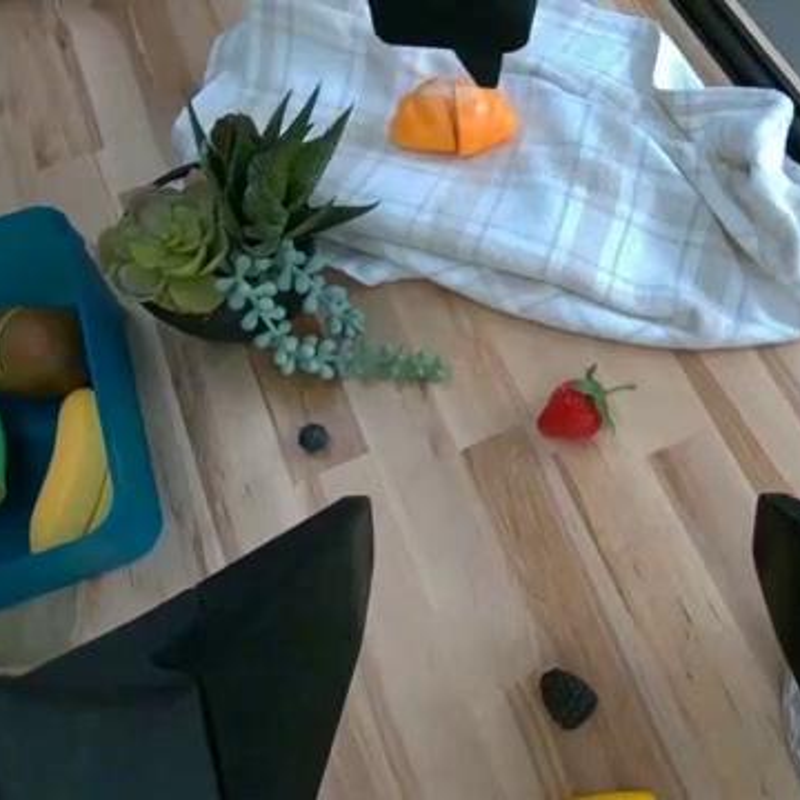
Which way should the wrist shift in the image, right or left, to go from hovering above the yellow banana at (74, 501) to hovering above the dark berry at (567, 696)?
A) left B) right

B

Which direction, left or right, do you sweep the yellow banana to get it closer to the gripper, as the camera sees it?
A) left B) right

B

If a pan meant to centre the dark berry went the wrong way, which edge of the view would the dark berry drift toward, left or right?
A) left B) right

B

